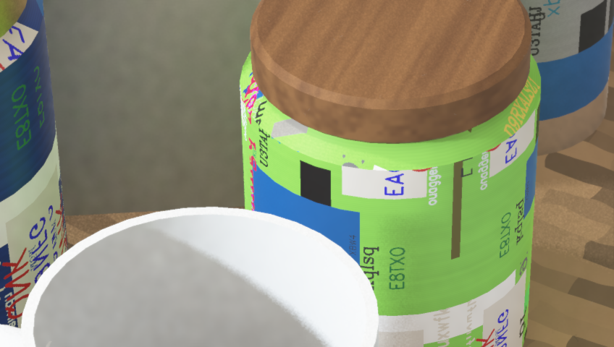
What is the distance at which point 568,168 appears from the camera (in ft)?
2.57

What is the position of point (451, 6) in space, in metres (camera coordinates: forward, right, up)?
(0.652, 0.041, 0.048)

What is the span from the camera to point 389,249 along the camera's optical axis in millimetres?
641

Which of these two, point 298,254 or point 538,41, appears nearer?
point 298,254

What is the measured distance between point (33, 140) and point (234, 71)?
0.344ft

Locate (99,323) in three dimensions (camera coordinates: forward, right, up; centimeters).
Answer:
(60.2, -5.5, -4.0)

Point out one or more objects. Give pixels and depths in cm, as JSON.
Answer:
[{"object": "jar", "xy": [403, 152], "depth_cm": 62.5}]

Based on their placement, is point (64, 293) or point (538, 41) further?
point (538, 41)

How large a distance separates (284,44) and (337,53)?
15 millimetres

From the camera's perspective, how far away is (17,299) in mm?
668

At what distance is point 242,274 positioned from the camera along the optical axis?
606 mm

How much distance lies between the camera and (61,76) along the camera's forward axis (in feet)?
2.40

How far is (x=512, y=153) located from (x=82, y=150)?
0.17 meters

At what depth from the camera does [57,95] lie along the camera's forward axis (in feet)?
2.41

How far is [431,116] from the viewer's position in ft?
2.03

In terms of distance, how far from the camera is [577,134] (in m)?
0.79

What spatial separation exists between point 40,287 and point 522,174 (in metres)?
0.15
